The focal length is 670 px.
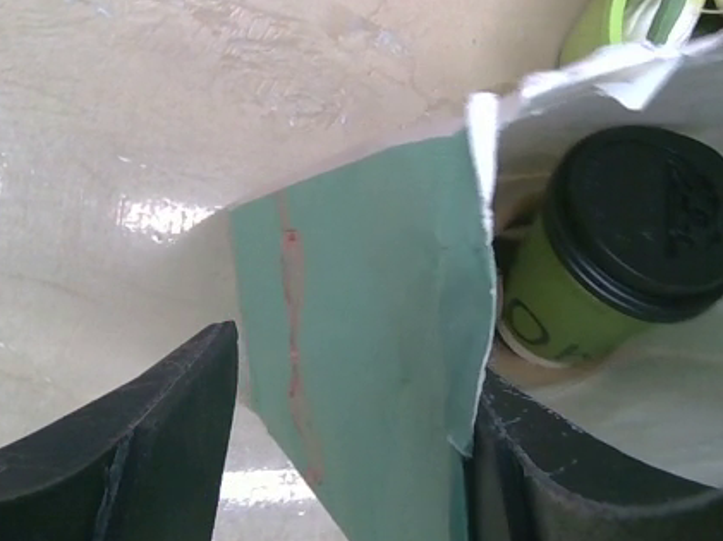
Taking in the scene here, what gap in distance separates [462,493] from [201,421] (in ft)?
0.148

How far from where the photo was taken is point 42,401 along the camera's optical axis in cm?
31.1

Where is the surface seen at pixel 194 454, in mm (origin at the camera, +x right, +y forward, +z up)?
(-27, 112, -30)

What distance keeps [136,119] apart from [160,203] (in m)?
0.044

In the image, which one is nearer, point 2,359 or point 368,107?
point 2,359

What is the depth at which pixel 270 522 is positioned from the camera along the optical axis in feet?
1.152

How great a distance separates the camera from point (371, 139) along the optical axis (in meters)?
0.381

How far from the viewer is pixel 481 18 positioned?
0.415 m

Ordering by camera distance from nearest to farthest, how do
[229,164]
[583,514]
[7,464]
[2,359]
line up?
[583,514] < [7,464] < [2,359] < [229,164]

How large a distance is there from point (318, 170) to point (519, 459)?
0.981 feet

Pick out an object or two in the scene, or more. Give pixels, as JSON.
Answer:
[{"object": "paper bag", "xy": [359, 280]}, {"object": "takeout coffee", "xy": [617, 246]}]

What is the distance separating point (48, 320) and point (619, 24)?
0.328 meters

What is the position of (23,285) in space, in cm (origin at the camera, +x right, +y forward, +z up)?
(-15.6, 30.9, -0.7)

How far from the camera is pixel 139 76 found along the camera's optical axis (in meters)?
0.332

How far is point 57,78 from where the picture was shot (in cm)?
31.7

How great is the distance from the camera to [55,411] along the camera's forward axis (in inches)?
12.31

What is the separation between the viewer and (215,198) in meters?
0.345

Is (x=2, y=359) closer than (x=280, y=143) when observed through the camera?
Yes
